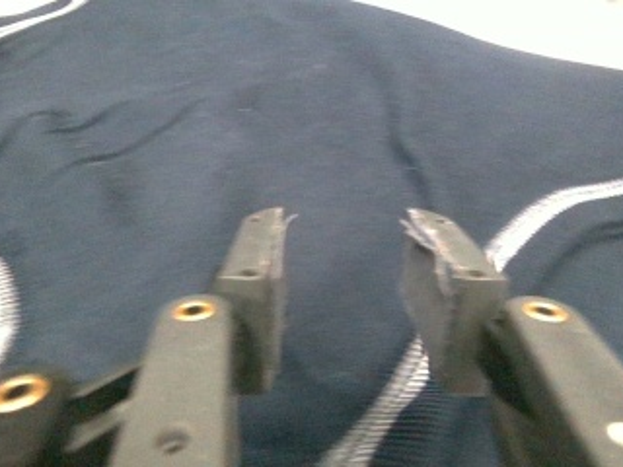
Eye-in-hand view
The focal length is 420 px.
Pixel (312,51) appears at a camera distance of 29 centimeters.
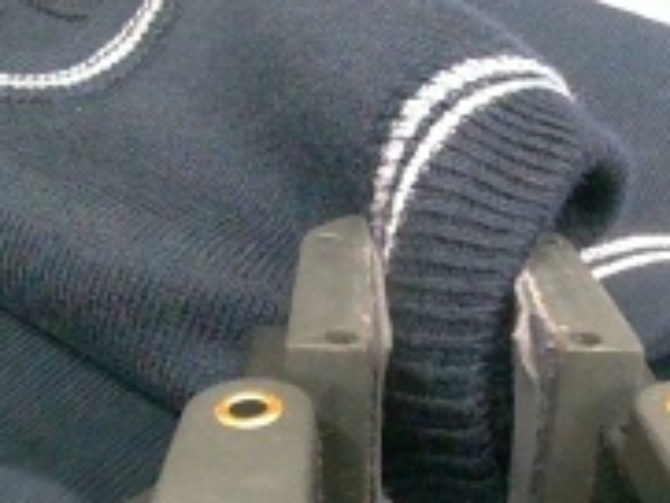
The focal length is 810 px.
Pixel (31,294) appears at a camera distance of 14 centimeters.
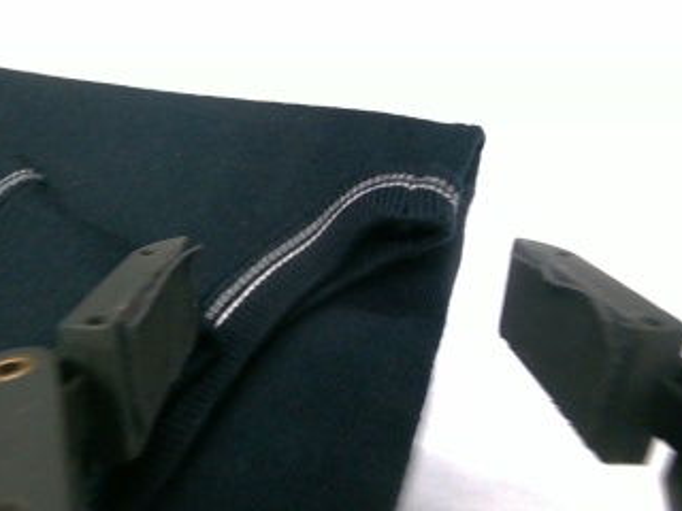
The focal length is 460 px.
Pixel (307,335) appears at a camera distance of 14 centimeters.
